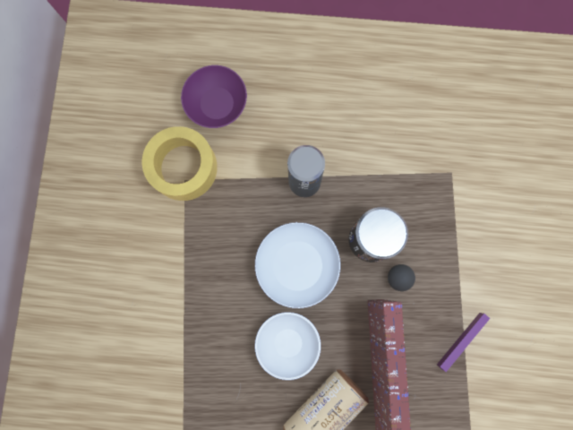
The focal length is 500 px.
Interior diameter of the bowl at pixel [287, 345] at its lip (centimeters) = 9.4
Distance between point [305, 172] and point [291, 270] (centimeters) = 18.5
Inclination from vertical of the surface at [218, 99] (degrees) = 90
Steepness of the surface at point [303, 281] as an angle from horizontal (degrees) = 0
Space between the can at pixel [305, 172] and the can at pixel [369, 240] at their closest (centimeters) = 8.1
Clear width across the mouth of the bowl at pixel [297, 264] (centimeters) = 12.9
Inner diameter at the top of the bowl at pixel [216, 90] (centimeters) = 10.4
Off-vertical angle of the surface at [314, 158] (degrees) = 90
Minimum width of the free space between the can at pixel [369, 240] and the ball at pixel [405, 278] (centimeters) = 1.7
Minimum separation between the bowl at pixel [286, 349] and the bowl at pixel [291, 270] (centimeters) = 0.8
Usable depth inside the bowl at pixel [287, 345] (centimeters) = 3.5
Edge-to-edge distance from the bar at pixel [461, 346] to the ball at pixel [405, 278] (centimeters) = 11.0
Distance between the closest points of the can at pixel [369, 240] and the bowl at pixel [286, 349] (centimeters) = 12.7
